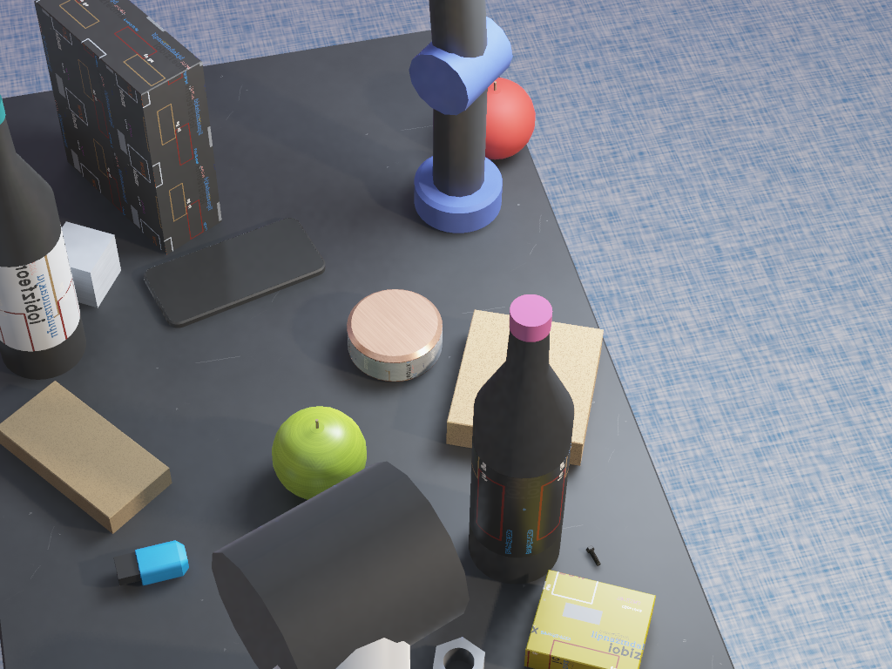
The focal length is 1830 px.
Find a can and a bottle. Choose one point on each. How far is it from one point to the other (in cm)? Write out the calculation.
Can: pixel (395, 334), depth ≈ 161.5 cm
Bottle: pixel (520, 454), depth ≈ 135.5 cm
Difference across the image ≈ 13.3 cm
Depth difference = 161.5 - 135.5 = 26.0 cm
Total distance = √(difference across the image² + depth difference²) = √(13.3² + 26.0²) = 29.2 cm
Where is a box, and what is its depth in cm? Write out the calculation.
Location: (588, 625)
Edge pixels: (535, 617), (645, 644)
Span in pixels = √((645 - 535)² + (644 - 617)²) = 113 px
Real span ≈ 8.8 cm
Distance from the camera = focal length × real span / span in pixels = 1830 × 8.8 / 113 = 142.5 cm
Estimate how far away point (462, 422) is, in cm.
155.8
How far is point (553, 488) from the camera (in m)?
1.404
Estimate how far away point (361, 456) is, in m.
1.513
